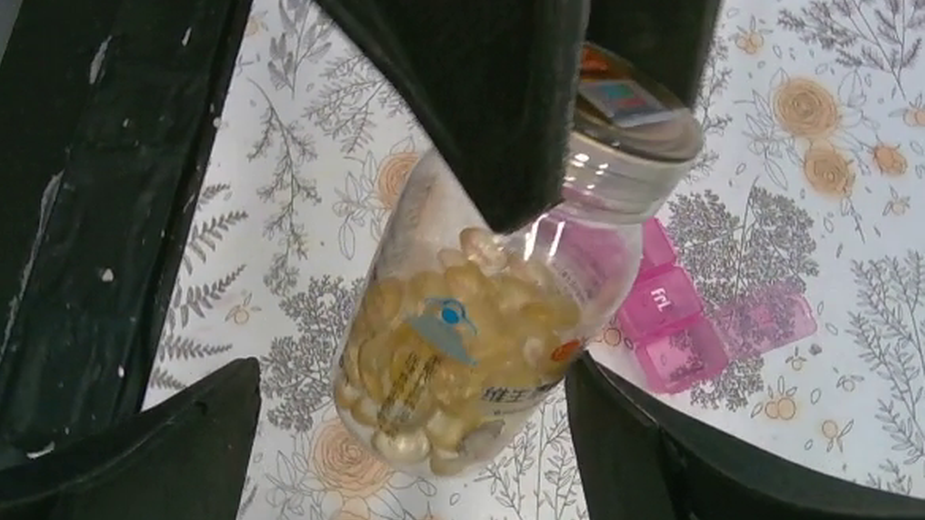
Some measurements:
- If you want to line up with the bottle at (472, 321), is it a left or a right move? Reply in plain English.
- The side of the gripper that the bottle at (472, 321) is on is the right.
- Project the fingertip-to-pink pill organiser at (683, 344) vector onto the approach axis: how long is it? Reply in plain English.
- Projected onto the approach axis, the distance from the fingertips to the pink pill organiser comes to 4.2 inches.
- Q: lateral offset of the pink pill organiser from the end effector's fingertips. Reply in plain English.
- With respect to the gripper tips, the lateral displacement of the pink pill organiser is 5.5 inches to the right.
